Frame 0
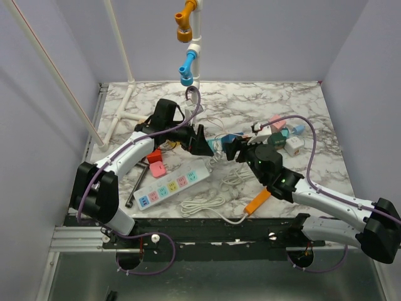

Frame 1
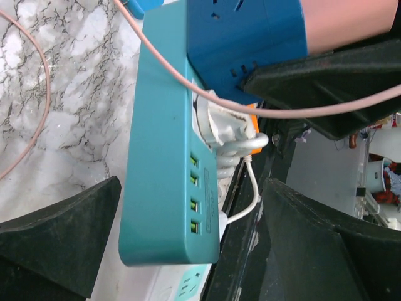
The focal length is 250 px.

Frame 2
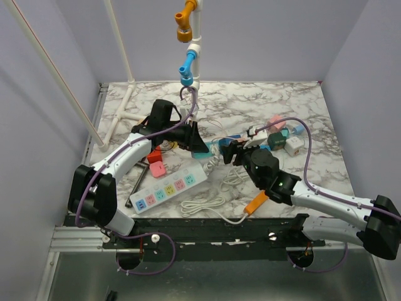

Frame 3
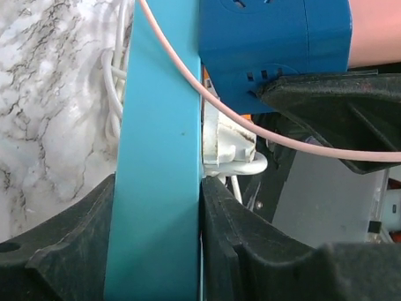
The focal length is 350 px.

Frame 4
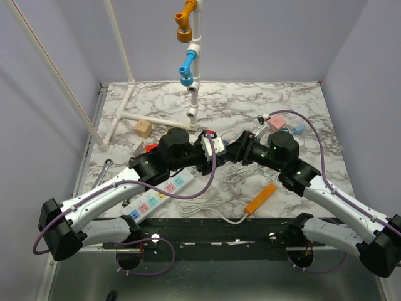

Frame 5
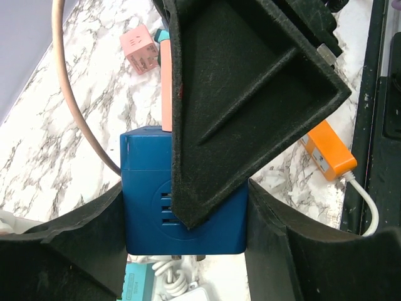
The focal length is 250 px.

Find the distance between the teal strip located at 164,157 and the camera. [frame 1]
roughly 4.3 inches
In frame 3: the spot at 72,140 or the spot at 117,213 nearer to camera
the spot at 117,213
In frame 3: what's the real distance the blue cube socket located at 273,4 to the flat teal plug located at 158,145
roughly 2.9 inches
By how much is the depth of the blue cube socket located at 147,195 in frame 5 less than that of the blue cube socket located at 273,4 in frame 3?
1.1 inches
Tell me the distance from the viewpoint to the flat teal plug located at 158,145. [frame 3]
roughly 5.1 inches
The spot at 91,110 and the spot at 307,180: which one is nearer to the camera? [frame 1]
the spot at 91,110
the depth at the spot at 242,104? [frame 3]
roughly 6.6 inches
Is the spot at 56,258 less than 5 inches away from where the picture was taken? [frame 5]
yes
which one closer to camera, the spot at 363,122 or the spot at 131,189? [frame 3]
the spot at 131,189
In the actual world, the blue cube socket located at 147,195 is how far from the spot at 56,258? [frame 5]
roughly 2.0 inches
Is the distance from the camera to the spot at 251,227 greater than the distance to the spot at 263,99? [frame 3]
no
